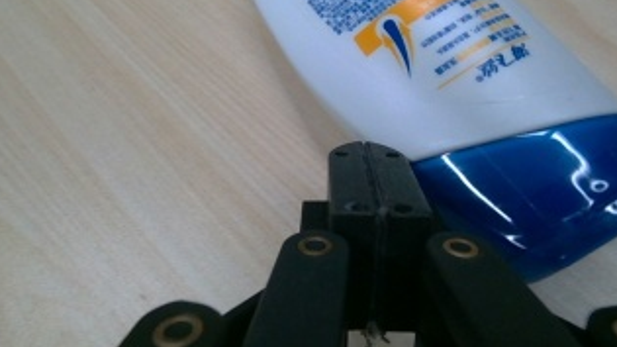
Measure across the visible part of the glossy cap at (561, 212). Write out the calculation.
Actual size ≈ 3.1 cm
Endpoints: (540, 130), (574, 259)
Size in pixels = √((574 - 540)² + (259 - 130)²) = 133 px
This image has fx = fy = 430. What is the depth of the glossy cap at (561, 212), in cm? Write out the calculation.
Depth = focal length × actual size / size in pixels = 430 × 3.1 / 133 = 10.0 cm
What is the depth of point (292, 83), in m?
0.14
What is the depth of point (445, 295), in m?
0.06
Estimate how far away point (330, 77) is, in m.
0.12
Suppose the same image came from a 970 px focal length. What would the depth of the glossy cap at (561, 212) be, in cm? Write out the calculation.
Depth = focal length × actual size / size in pixels = 970 × 3.1 / 133 = 22.6 cm
